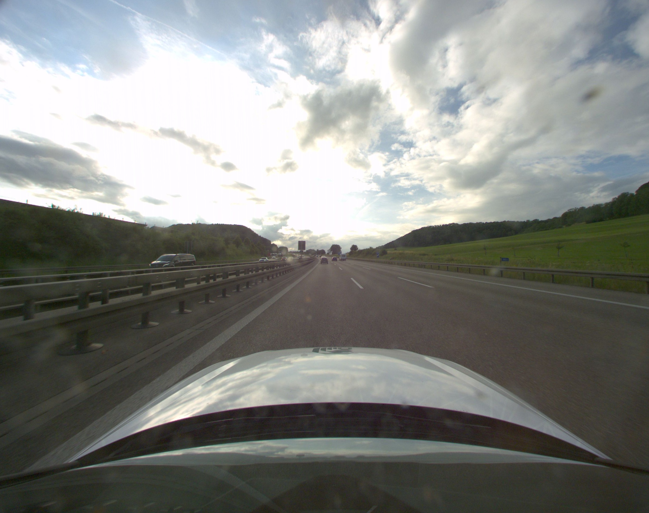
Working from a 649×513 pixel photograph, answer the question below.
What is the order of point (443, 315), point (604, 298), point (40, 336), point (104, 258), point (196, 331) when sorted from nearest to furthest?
point (40, 336) → point (196, 331) → point (443, 315) → point (604, 298) → point (104, 258)

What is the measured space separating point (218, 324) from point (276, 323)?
1.26 meters

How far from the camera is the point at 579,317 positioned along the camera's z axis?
5.76 metres

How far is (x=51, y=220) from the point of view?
2463cm

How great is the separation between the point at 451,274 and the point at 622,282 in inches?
357

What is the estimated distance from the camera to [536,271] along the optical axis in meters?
14.7

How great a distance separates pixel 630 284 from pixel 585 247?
64168 mm

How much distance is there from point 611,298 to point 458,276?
8.82 metres

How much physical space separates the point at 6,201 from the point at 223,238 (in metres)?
53.1

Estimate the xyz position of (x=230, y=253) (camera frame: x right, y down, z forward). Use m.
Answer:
(-30.69, -0.63, 75.54)

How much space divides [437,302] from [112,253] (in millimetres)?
38673

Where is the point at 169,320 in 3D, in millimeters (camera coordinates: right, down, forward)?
(-3719, 1515, 5669)

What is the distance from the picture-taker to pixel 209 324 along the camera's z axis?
5499 millimetres

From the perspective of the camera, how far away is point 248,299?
28.6 feet

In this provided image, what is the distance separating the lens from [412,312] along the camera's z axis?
6.49 metres

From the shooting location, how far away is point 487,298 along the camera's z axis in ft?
27.4

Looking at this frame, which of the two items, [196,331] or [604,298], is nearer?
[196,331]

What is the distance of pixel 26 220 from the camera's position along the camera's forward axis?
22.5 meters

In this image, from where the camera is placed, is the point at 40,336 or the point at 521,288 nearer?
the point at 40,336

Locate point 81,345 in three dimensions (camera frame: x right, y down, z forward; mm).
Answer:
(-3987, 1429, 3914)

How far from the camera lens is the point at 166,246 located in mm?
41764

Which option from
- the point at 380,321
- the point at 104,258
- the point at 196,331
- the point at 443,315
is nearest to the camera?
the point at 196,331
